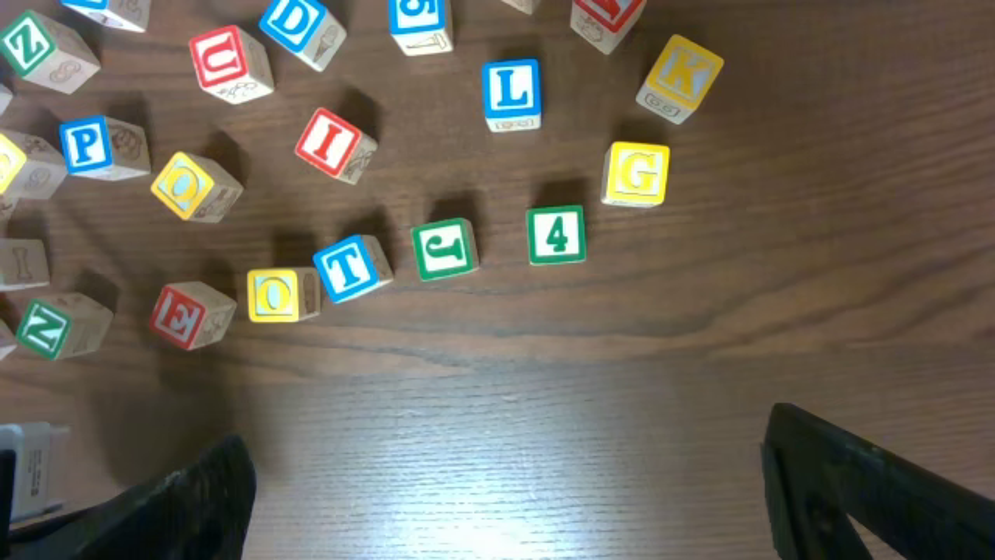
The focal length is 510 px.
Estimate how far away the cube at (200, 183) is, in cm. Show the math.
Actual span ≈ 3.7 cm
Edge pixels: (177, 214), (216, 163)
Span in pixels = √((216 − 177)² + (214 − 163)²) = 64 px
Depth = focal length × actual span ÷ span in pixels = 510 × 3.7 ÷ 64 = 29.5 cm
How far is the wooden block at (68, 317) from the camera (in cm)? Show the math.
Actual span ≈ 4.2 cm
Edge pixels: (48, 358), (80, 294)
Span in pixels = √((80 − 48)² + (358 − 294)²) = 72 px
Depth = focal length × actual span ÷ span in pixels = 510 × 4.2 ÷ 72 = 29.8 cm
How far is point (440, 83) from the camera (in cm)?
30.2
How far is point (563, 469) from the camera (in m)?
0.307
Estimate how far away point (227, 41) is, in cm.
28.2
